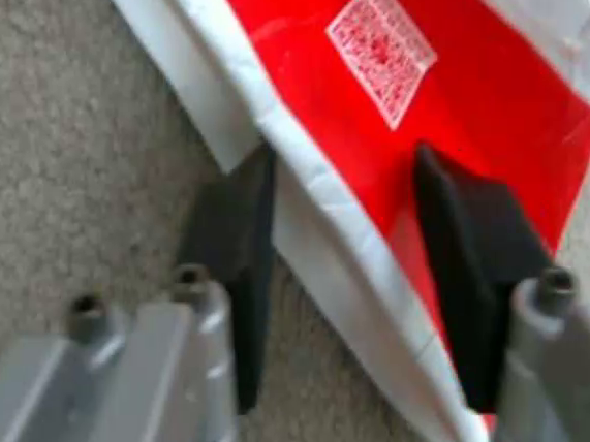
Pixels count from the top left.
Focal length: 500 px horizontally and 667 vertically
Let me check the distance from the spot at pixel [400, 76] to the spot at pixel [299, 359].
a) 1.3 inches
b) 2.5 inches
b
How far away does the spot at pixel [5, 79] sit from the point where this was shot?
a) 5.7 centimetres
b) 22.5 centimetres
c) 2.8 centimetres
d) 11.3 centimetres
d
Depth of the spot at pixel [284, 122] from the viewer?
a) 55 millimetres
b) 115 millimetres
b
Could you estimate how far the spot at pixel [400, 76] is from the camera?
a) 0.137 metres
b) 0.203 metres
a
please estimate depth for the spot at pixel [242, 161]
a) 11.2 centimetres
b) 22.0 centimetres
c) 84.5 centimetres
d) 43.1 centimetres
a
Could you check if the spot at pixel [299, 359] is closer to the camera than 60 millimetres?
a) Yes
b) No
b
